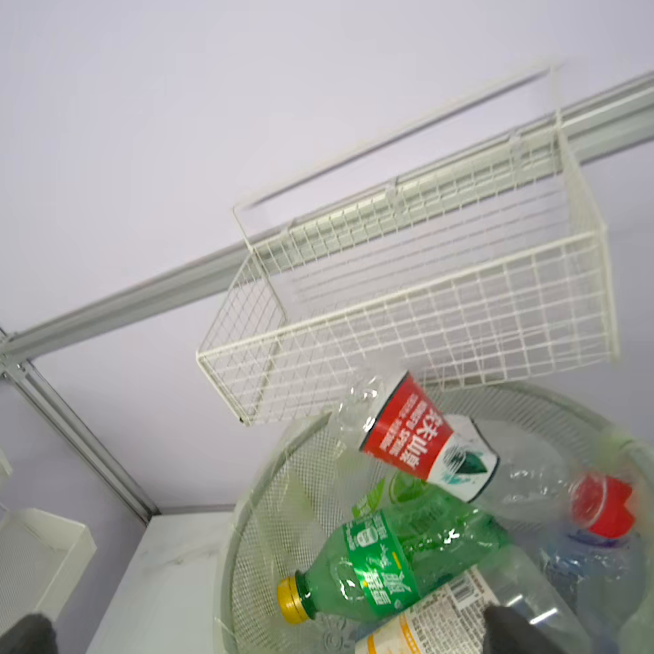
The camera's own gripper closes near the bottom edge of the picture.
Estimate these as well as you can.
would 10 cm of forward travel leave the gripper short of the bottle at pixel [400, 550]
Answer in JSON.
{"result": true}
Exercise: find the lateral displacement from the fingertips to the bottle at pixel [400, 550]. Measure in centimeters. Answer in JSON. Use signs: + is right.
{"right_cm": 9.0}
